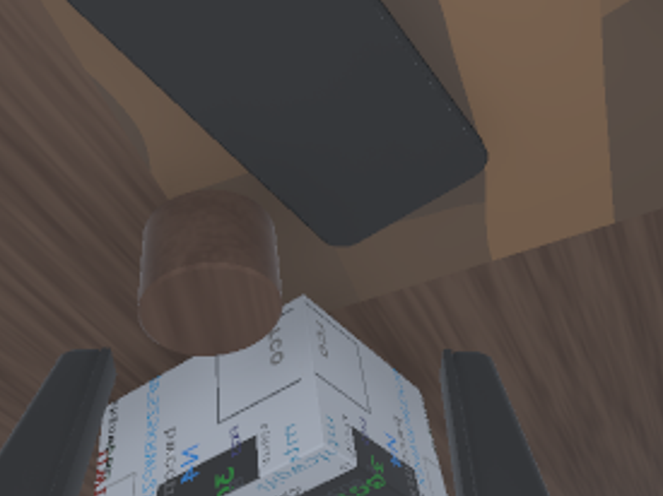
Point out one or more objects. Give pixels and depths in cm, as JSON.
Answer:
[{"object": "cylinder", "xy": [208, 273], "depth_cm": 25.1}, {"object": "box", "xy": [266, 470], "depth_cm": 28.4}, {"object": "phone", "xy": [273, 51], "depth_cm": 22.8}]

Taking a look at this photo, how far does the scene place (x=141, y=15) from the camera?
0.214 meters

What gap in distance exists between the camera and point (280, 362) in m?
0.309

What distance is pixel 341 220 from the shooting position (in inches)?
11.15

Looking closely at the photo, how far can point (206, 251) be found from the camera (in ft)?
0.828

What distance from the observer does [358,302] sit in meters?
0.331
